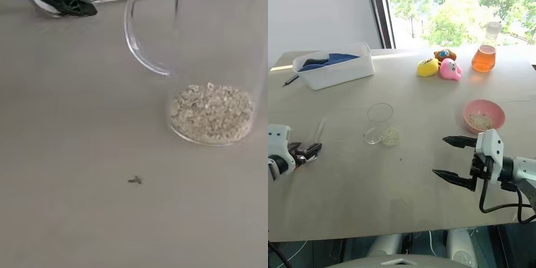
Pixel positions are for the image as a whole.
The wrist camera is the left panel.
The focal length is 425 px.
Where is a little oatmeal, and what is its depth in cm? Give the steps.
Position in the image: (213, 110)
Endpoints: (168, 113), (253, 113)
Size in pixels = 253 − 168 = 85 px
True size ≈ 5.2 cm
Distance = focal length × true size ÷ size in pixels = 425 × 5.2 ÷ 85 = 26.0 cm
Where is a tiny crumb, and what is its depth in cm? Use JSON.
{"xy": [134, 179], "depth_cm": 24.1}
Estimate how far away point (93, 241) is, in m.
0.208
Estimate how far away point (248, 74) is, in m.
0.252
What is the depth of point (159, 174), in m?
0.243
